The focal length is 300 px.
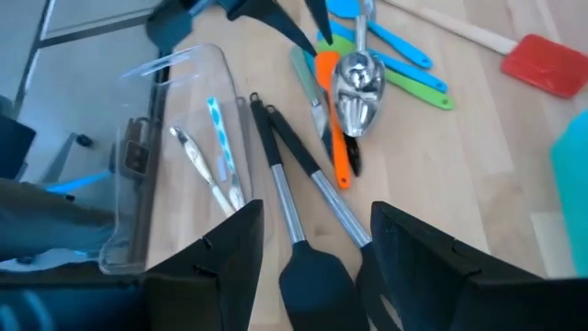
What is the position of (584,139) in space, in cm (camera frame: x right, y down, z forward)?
(27.2, -2.3, 27.6)

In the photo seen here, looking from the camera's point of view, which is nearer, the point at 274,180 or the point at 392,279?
the point at 392,279

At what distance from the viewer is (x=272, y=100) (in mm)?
441

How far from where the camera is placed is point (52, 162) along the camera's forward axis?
1.537 m

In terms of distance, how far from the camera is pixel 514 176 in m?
0.334

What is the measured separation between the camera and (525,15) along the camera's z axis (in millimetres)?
394

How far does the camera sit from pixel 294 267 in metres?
0.340

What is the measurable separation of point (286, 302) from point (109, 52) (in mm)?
2042

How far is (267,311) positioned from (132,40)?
197.2 centimetres

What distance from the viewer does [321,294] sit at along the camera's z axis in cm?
32.2

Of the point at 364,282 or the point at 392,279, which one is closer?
the point at 392,279

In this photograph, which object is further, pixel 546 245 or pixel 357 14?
pixel 357 14

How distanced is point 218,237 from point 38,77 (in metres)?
2.500

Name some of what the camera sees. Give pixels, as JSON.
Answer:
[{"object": "clear container", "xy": [175, 146]}]

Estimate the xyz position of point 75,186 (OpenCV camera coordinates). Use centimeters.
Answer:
(-104.3, 10.7, 142.0)

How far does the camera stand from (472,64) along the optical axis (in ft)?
1.274

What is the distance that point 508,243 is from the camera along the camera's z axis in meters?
0.314

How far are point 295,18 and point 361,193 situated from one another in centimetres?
30.6
